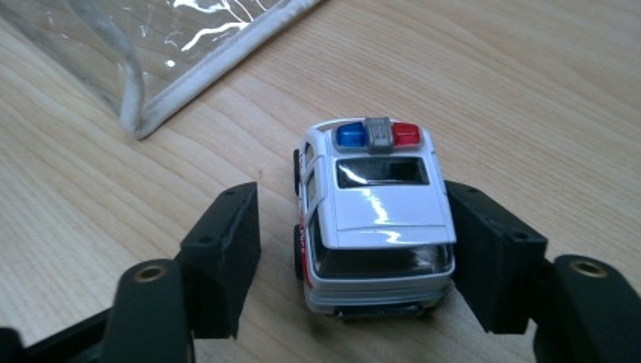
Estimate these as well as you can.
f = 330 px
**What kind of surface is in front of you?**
A light wood-grain surface

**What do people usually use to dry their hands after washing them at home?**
A towel

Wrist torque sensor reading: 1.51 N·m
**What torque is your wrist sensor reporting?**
1.51 N·m

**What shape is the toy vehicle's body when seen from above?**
It is roughly rectangular with rounded corners.

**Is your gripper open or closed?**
Your gripper is open, with its two fingers spread apart.

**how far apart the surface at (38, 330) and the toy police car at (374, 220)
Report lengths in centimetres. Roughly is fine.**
10 cm

